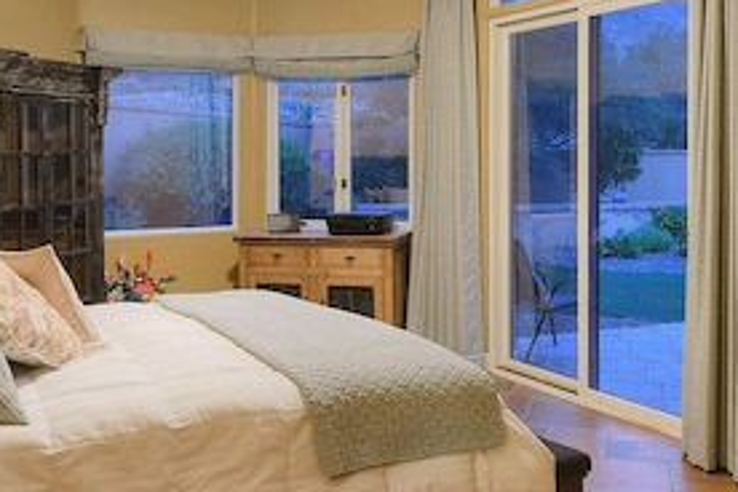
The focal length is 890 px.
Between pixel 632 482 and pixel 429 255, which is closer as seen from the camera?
pixel 632 482

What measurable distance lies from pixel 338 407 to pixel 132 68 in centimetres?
392

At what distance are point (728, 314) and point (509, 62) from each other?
2093 mm

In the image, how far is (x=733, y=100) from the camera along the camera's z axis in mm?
3487

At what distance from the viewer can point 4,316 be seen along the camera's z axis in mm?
2449

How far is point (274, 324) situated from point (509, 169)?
2.48 metres

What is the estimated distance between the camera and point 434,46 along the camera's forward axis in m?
5.27

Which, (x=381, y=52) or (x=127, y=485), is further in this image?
(x=381, y=52)

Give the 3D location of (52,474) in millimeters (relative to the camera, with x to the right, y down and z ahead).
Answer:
(-673, 488, 1919)

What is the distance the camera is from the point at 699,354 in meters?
3.66

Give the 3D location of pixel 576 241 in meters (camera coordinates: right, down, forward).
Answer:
(1.11, -0.02, 4.68)

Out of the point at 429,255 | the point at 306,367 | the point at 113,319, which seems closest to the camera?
the point at 306,367

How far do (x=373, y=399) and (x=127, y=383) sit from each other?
0.63 m

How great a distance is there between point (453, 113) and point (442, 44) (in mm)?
421

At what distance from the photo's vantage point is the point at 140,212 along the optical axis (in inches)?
226

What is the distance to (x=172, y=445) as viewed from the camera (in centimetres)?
205

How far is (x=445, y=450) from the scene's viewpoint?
236 centimetres

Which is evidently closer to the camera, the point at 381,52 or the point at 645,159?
the point at 645,159

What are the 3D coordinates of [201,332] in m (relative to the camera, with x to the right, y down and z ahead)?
(-0.56, 0.29, 3.03)

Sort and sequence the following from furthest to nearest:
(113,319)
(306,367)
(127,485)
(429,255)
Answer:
(429,255)
(113,319)
(306,367)
(127,485)

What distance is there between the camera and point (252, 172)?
6.00 metres

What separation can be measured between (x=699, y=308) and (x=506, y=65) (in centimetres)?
200

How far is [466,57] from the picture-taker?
511cm
